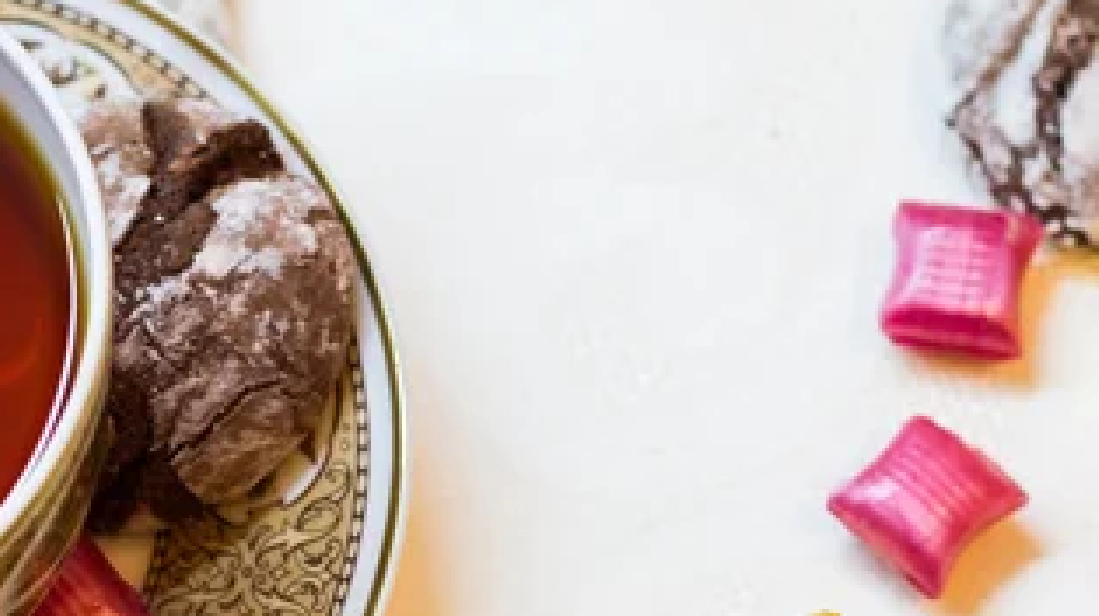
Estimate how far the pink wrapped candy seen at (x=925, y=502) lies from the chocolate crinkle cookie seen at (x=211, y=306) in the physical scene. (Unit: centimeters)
11.2 cm or so.
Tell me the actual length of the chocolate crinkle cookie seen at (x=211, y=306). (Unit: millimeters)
Around 51 mm, longest side.
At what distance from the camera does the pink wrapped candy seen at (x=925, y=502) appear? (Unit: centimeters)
It's 50.5 cm away.
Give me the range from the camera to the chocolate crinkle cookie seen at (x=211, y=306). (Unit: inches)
Roughly 18.0 in from the viewpoint.
